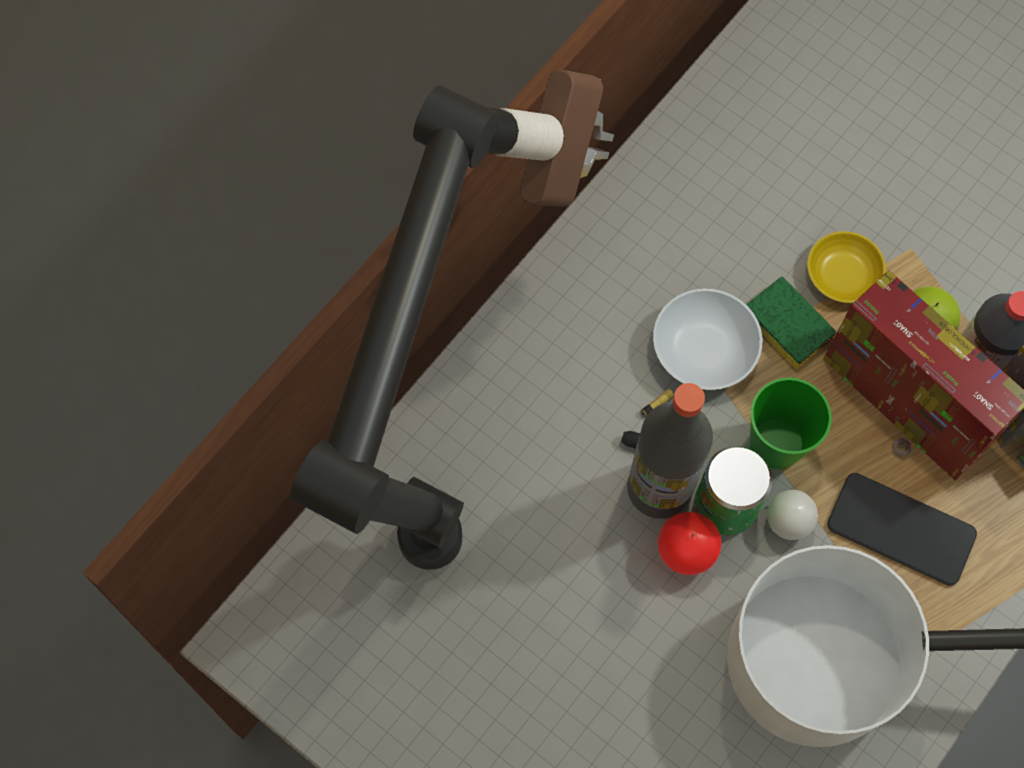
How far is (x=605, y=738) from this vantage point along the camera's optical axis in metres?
1.78

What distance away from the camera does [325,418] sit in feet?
6.20

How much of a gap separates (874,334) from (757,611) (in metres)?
0.34

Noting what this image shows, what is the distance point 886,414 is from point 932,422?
8.5 centimetres

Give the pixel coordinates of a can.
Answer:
(733, 489)

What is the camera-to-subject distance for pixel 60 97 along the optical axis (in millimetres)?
2965

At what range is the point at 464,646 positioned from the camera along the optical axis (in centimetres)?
181.5

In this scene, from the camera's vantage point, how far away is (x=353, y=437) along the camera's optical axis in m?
1.33

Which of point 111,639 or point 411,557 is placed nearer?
point 411,557

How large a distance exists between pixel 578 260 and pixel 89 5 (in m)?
1.47

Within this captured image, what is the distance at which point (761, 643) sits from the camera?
5.958 feet

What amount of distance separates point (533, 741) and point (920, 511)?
0.52 m

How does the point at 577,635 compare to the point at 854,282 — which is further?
the point at 854,282

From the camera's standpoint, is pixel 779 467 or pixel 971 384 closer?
pixel 971 384

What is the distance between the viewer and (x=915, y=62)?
2.09m

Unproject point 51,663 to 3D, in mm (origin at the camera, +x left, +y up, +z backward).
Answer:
(737, -447, -2598)

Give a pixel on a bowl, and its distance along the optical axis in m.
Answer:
[845, 265], 1.982 m

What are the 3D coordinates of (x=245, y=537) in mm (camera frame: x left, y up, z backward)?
(314, -181, -1916)

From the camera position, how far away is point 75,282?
283.4 centimetres
